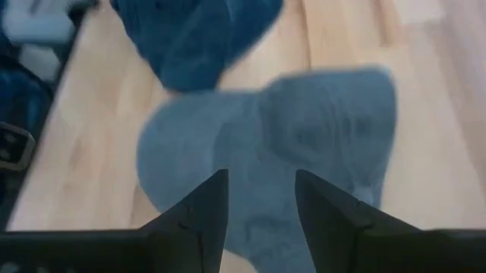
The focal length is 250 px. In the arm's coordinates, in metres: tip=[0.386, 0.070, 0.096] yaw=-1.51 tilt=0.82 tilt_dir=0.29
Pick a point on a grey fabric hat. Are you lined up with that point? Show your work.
Grey fabric hat: at (313, 125)
Where the gripper would land if lowered straight down: (284, 212)
Gap right in the image ≈ 0.029 m
Gap up in the image ≈ 0.064 m
Image right, in the arm's axes = (cos(yaw), sin(yaw)) = (cos(-1.51), sin(-1.51)) = (0.061, -0.998)
Image up, in the arm's axes = (-sin(yaw), cos(yaw)) = (0.998, 0.061)
Move = gap right * image right + gap up * image up = 0.029 * (0.061, -0.998) + 0.064 * (0.998, 0.061) = (0.066, -0.025) m
Goal = tip + move = (0.386, 0.070) + (0.066, -0.025) = (0.452, 0.045) m
Length of the move = sqrt(0.066^2 + (-0.025)^2) = 0.071 m
Lined up (within 0.02 m)? 0.071 >= 0.02, so no
